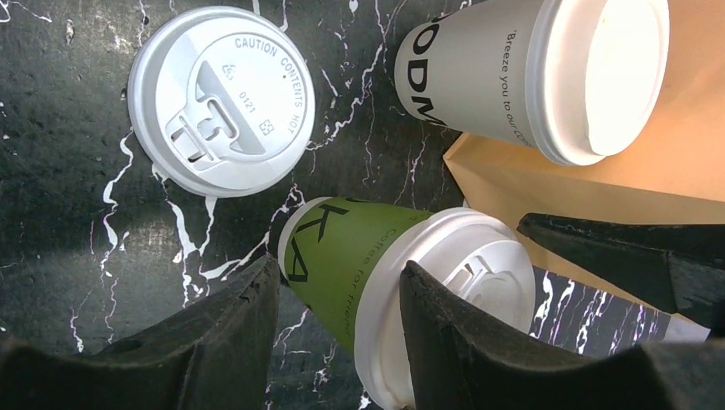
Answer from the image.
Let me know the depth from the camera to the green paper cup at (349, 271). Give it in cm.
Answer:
Estimated at 17.4 cm.
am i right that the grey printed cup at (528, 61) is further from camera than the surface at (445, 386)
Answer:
Yes.
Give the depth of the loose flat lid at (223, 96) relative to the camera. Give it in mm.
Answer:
196 mm, roughly.
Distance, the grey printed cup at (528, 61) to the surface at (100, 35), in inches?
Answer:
My estimate is 6.9 in.
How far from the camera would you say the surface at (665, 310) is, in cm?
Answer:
16.7 cm or so.
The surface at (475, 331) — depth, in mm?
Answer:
Its depth is about 84 mm.
